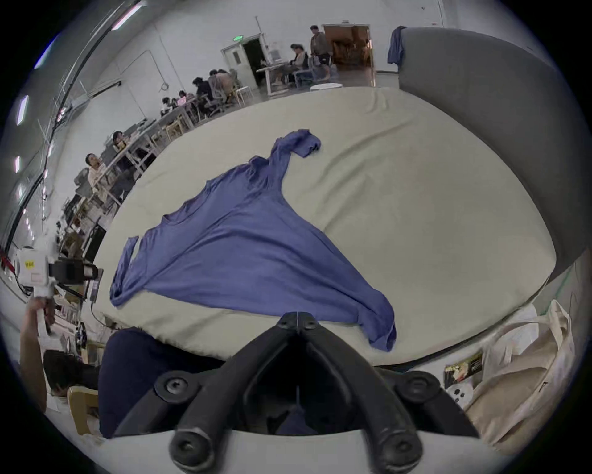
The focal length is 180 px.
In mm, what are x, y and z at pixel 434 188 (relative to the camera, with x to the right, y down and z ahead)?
(322, -113, 312)

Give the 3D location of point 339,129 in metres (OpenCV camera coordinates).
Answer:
(0.152, -0.377, 0.530)

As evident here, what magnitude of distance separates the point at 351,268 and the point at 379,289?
5.6 centimetres

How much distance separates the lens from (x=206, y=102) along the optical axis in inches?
127.55

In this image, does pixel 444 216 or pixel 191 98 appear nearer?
pixel 444 216

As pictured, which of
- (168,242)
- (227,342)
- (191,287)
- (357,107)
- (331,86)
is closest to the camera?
(227,342)

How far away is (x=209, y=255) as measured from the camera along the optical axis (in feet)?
1.122

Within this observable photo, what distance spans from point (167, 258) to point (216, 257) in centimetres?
16.3

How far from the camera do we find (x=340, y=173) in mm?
398

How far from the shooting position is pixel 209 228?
1.274 ft

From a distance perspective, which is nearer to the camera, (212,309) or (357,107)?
(212,309)

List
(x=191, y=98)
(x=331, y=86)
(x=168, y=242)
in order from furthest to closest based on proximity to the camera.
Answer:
1. (x=191, y=98)
2. (x=331, y=86)
3. (x=168, y=242)

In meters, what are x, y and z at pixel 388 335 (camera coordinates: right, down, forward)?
(0.126, 0.135, 0.194)

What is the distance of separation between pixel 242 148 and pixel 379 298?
2.166ft

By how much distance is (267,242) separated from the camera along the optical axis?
32.6 centimetres

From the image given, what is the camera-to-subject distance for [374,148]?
42.9 cm

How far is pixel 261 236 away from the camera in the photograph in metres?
0.337

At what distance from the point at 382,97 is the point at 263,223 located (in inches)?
39.85

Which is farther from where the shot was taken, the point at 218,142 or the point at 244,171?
the point at 218,142

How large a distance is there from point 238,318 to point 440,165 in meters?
0.601

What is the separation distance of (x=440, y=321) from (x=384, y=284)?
0.115 metres

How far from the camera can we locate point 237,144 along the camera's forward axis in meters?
0.647

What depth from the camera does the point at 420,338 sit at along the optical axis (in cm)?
18.6
